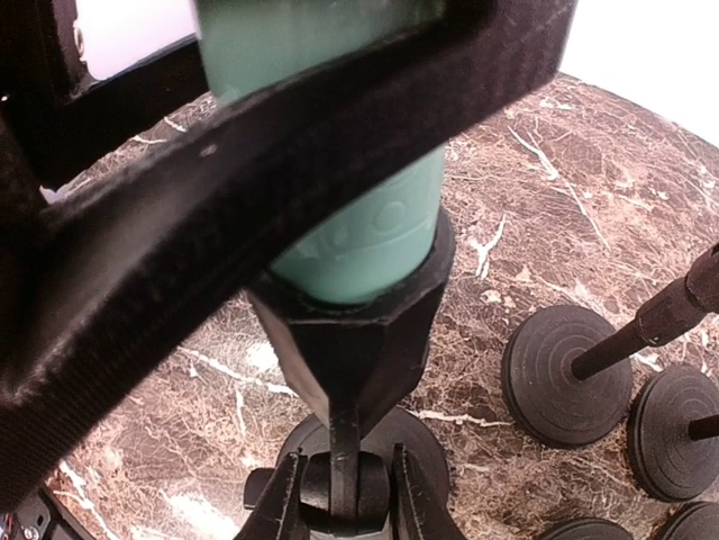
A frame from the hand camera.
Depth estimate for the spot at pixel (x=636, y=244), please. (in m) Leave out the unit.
0.297
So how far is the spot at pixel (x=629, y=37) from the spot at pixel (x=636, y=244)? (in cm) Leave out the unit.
30.4
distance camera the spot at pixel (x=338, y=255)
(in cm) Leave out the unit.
5.5
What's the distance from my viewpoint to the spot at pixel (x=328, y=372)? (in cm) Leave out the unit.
6.7
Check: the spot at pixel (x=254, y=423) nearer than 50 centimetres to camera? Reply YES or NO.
YES
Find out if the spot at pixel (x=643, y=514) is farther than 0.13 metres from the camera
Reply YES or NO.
YES
